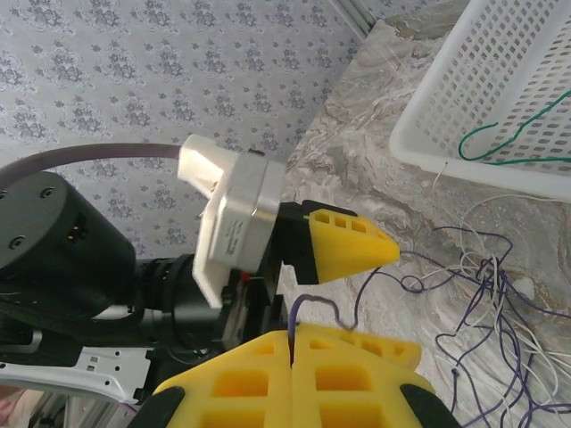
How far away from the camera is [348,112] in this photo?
2.205 feet

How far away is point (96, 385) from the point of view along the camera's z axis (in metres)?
0.417

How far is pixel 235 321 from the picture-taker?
173 mm

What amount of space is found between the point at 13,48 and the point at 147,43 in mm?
204

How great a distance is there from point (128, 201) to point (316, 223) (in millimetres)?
575

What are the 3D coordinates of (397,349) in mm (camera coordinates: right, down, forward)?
(52, 64, 163)

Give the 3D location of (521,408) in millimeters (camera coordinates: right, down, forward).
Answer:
(190, 158, 279)

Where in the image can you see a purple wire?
(293,319)

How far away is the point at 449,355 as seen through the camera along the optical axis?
338mm

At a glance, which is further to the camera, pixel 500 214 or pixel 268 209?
pixel 500 214

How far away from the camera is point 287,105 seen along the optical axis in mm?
794

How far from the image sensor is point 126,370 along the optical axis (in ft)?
1.416

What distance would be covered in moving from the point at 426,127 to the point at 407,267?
0.165 m

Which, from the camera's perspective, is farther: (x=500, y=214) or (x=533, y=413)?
(x=500, y=214)

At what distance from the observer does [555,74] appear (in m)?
0.387

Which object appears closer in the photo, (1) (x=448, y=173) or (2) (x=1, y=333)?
(2) (x=1, y=333)

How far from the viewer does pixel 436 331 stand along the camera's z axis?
1.172 ft

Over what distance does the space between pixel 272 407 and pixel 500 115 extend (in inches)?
18.17
